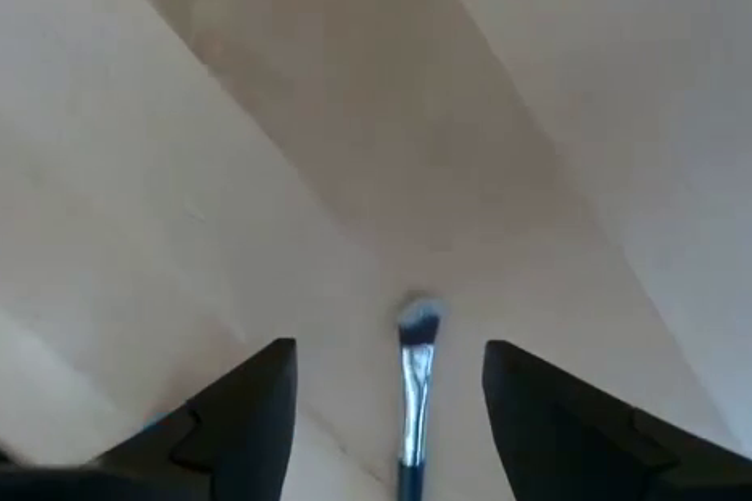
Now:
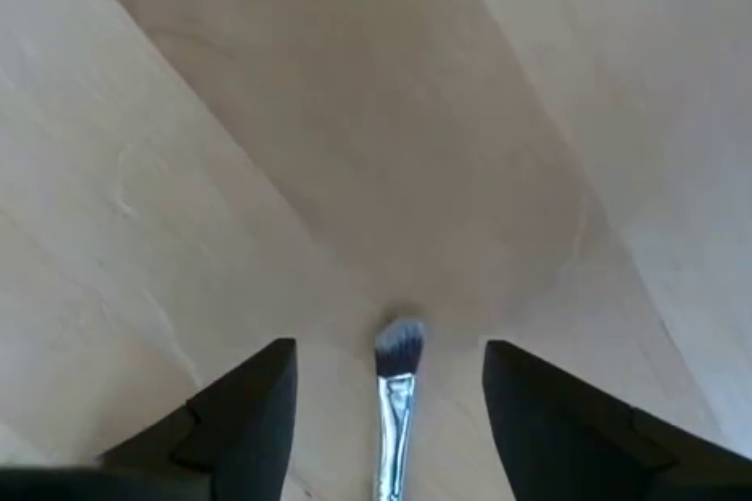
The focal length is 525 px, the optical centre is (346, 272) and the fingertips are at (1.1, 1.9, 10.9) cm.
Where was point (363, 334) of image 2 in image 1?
[388, 309]
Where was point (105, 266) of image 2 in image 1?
[174, 255]
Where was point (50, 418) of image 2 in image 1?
[130, 381]
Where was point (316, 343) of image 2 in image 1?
[347, 318]
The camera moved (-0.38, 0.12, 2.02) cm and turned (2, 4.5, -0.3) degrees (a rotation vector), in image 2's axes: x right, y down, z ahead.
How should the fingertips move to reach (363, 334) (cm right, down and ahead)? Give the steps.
Match in image 1: (388, 309)
Lens distortion: small
Corrected for the turn = (388, 309) rotated by (-2, -4.5, 0.3) degrees = (346, 327)
Disparity in x = 346 - 363 = -17 px
Pixels from centre = 346 - 346 = 0 px
Depth = (focal length × move right - pixels from centre × move ahead) / disparity = (525 × (-0.38) - 0 × 2.02) / (-17) = (-199.5 - 0) / (-17) = -199.5 / (-17) = 11.7 cm
Right of the camera = (x - centre x) × depth / focal length = (363 - 346) × 11.7 / 525 = 0.4 cm
Down from the camera = (y - centre y) × depth / focal length = (334 - 272) × 11.7 / 525 = 1.4 cm
From the fingertips = (right, down, depth) - fingertips = (0.4, 1.4, 11.7) - (1.1, 1.9, 10.9) = (-0.7, -0.5, 0.8) cm
Between the fingers? maybe
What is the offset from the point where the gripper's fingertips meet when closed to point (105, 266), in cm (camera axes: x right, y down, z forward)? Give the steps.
Match in image 1: (174, 255)
Lens distortion: small
Corrected for the turn = (174, 255) rotated by (-2, -4.5, 0.3) degrees = (127, 272)
Disparity in x = 127 - 105 = 22 px
Pixels from centre = 127 - 346 = -219 px
Depth = (focal length × move right - pixels from centre × move ahead) / disparity = (525 × (-0.38) - (-219) × 2.02) / 22 = (-199.5 - (-442.38)) / 22 = 242.88 / 22 = 11.0 cm
Right of the camera = (x - centre x) × depth / focal length = (105 - 346) × 11.0 / 525 = -5.0 cm
Down from the camera = (y - centre y) × depth / focal length = (266 - 272) × 11.0 / 525 = -0.1 cm
From the fingertips = (right, down, depth) - fingertips = (-5.0, -0.1, 11.0) - (1.1, 1.9, 10.9) = (-6.1, -2.0, 0.1) cm
Between the fingers? no
